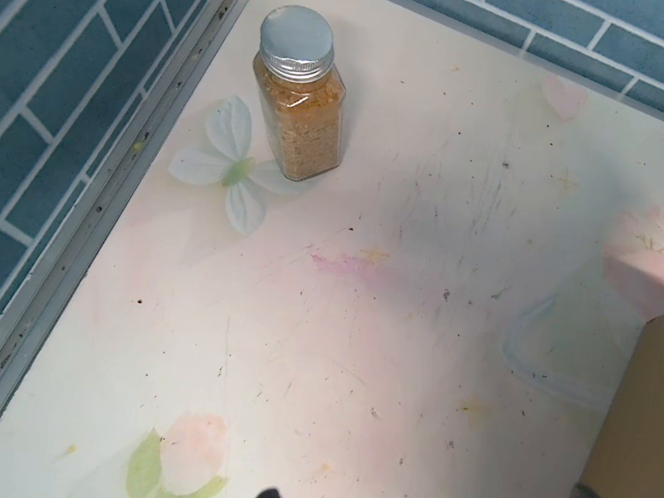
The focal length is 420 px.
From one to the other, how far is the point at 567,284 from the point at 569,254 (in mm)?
28

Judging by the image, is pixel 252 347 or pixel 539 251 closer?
pixel 252 347

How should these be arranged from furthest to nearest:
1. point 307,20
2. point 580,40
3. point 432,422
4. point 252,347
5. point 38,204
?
1. point 580,40
2. point 38,204
3. point 252,347
4. point 432,422
5. point 307,20

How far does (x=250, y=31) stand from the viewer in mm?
420

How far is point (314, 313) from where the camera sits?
33.0 cm

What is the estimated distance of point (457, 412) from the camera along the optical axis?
0.303 metres

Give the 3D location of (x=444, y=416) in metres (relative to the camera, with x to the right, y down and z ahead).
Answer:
(0.084, 0.117, 0.303)

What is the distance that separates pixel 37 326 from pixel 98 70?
18.8 cm

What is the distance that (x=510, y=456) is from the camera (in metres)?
0.291

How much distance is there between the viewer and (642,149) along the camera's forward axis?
15.20 inches

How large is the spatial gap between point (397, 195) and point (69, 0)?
0.852 ft

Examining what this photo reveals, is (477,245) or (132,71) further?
(132,71)

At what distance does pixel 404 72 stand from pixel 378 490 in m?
0.338

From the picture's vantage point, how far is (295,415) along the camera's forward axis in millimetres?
306

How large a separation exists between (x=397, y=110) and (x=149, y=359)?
0.273m

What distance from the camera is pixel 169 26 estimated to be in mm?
450

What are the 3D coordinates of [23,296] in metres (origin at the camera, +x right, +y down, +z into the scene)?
(-0.230, 0.035, 0.386)

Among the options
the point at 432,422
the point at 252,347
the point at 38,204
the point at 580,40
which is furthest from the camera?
the point at 580,40

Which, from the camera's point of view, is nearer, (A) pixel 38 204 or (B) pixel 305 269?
(B) pixel 305 269

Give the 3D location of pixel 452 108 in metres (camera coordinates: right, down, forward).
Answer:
(0.117, -0.126, 0.397)

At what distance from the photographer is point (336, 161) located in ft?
1.187

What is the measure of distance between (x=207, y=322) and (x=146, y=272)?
5.6cm

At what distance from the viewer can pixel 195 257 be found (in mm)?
346
